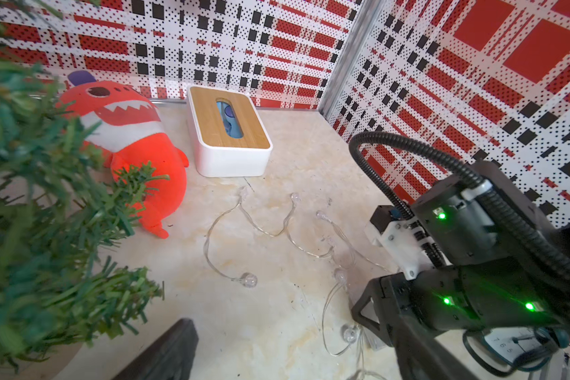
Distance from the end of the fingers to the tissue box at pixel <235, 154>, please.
My estimate: 0.319m.

